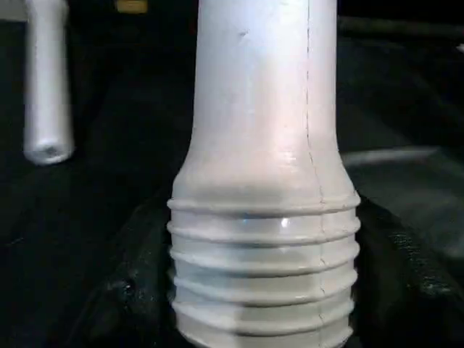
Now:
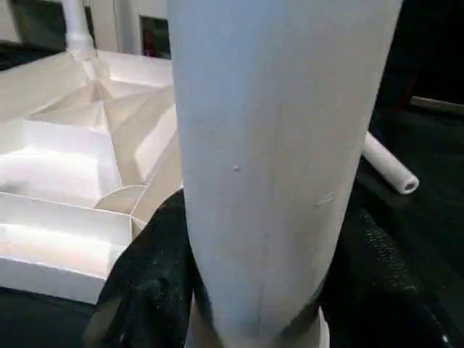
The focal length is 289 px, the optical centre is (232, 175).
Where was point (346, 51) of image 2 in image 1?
out of view
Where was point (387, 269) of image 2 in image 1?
on the gripper
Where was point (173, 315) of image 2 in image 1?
on the gripper
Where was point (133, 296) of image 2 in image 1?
on the gripper
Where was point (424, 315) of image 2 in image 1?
on the gripper
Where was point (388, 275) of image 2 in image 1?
on the gripper
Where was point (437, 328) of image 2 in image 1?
on the gripper
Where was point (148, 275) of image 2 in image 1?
on the gripper
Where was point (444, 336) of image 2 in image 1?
on the gripper
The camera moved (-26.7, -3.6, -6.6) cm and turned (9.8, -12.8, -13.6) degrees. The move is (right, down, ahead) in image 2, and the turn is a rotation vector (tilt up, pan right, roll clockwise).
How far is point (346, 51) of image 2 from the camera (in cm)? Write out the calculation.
Same point in image 1: out of view, so can't triangulate
Depth by eye ≈ 4.6 cm
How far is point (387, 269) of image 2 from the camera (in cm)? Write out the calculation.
Same point in image 1: it moves with the camera, so can't triangulate
Depth by eye ≈ 6.3 cm
